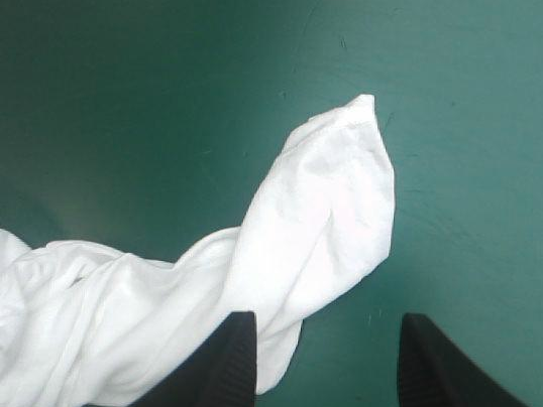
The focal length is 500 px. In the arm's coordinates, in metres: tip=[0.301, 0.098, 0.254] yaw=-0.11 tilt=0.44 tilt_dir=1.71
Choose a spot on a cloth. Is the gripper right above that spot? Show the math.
Cloth: pixel (99, 320)
Going straight down, the gripper lands at: (356, 291)
Gap right in the image ~ -0.149 m
Gap up in the image ~ -0.020 m
Image right, in the arm's axes = (cos(yaw), sin(yaw)) = (cos(-0.11), sin(-0.11)) = (0.994, -0.110)
Image up, in the arm's axes = (-sin(yaw), cos(yaw)) = (0.110, 0.994)
Move = gap right * image right + gap up * image up = -0.149 * (0.994, -0.110) + (-0.020) * (0.110, 0.994) = (-0.150, -0.003) m
Goal = tip + move = (0.301, 0.098) + (-0.150, -0.003) = (0.151, 0.095) m
Distance to move = sqrt((-0.150)**2 + (-0.003)**2) = 0.150 m
Lined up (within 0.02 m)? 0.150 >= 0.02, so no
